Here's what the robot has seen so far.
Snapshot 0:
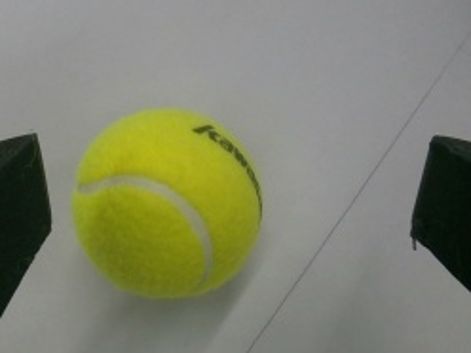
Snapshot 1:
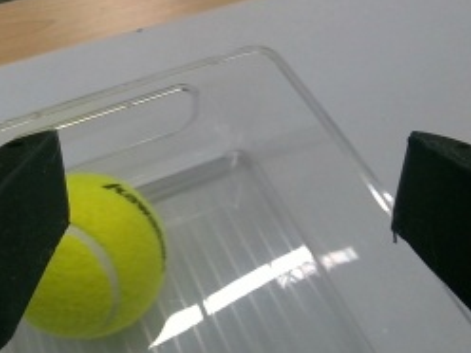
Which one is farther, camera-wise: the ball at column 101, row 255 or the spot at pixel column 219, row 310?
the spot at pixel column 219, row 310
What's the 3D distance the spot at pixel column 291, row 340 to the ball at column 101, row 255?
10.0 cm
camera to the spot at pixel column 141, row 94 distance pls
26.2 cm
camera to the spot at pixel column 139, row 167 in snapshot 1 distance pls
23.1 cm
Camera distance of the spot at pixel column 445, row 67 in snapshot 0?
23.6 cm
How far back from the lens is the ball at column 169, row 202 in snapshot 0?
11.6 cm
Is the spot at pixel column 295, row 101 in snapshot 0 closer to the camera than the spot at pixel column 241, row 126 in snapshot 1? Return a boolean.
true
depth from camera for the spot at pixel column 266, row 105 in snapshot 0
20.7 cm
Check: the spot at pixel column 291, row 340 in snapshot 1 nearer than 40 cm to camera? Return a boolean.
true
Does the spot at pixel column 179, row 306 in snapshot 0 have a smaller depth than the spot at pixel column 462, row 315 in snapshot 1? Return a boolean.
true
